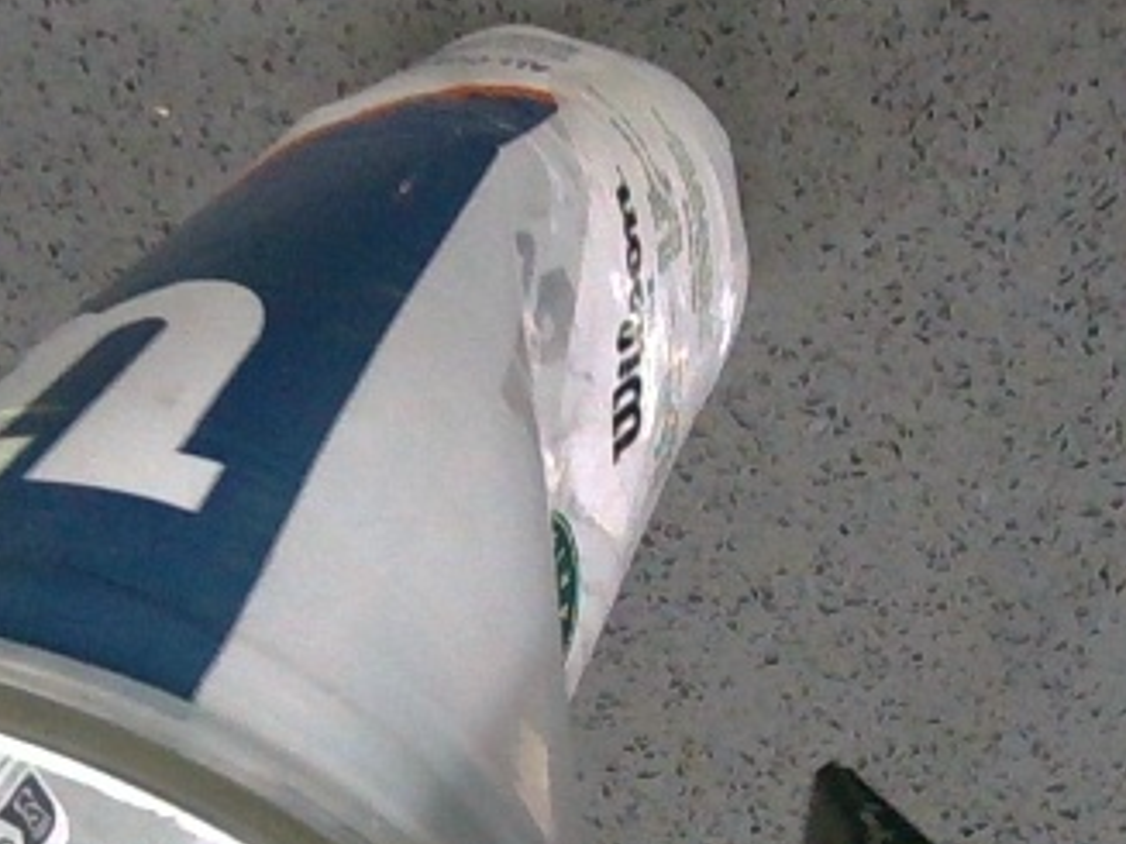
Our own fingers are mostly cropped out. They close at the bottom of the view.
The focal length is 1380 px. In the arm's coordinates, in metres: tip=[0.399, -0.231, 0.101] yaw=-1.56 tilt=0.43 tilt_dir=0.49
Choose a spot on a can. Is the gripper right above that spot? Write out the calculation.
Can: pixel (294, 404)
Going straight down, the gripper lands at: (586, 819)
Offset right in the image ≈ -0.022 m
Offset up in the image ≈ 0.029 m
Image right, in the arm's axes = (cos(yaw), sin(yaw)) = (cos(-1.56), sin(-1.56)) = (0.011, -1.000)
Image up, in the arm's axes = (-sin(yaw), cos(yaw)) = (1.000, 0.011)
Move = offset right × image right + offset up × image up = -0.022 × (0.011, -1.000) + 0.029 × (1.000, 0.011) = (0.029, 0.022) m
Goal = tip + move = (0.399, -0.231) + (0.029, 0.022) = (0.428, -0.209) m
Distance to move = √(0.029² + 0.022²) = 0.036 m
Lined up (within 0.02 m)? 0.036 ≥ 0.02, so no
